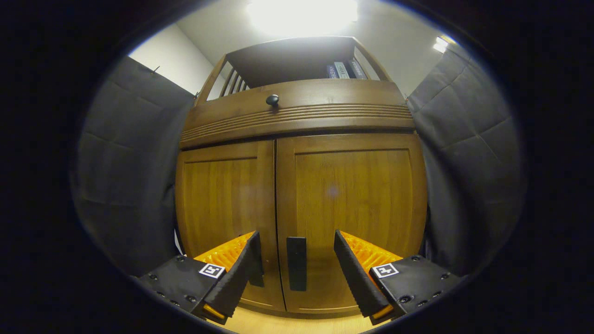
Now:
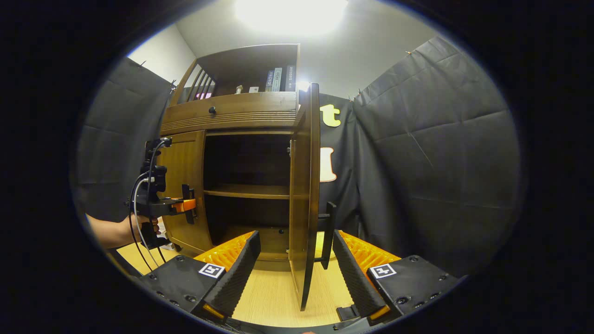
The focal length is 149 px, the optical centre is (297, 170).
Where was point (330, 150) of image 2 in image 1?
hidden
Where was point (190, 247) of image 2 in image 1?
hidden
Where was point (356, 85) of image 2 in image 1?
hidden
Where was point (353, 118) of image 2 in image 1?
hidden
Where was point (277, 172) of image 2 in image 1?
hidden
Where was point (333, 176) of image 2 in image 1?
hidden
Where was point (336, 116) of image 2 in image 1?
hidden
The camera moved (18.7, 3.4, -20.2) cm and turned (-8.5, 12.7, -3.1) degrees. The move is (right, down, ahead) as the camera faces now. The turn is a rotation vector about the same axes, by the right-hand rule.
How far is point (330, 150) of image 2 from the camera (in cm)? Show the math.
Same point in image 1: hidden, so can't triangulate
Estimated depth ≈ 126.1 cm
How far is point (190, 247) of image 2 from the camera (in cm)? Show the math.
Same point in image 1: hidden, so can't triangulate
Estimated depth ≈ 47.2 cm
